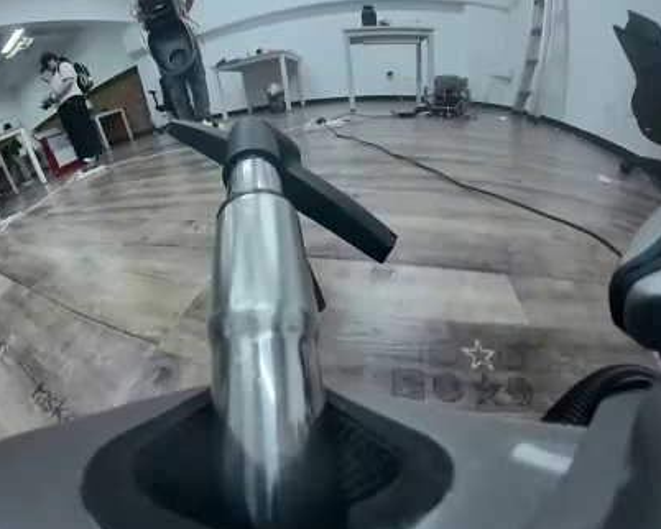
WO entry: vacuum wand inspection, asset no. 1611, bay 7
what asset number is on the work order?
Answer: 1611
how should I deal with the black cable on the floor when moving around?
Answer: Go around it, don't snag or roll over it.
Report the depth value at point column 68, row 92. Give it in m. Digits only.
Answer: 1.420
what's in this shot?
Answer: A wide-angle view of a room with a wood-look floor, a shiny metal tube with a black head up close, and people, white tables and a ladder in the background.
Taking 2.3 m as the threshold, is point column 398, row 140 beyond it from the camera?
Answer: No
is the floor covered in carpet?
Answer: No, it's wood-look planks.
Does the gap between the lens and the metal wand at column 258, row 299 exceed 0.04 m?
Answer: Yes
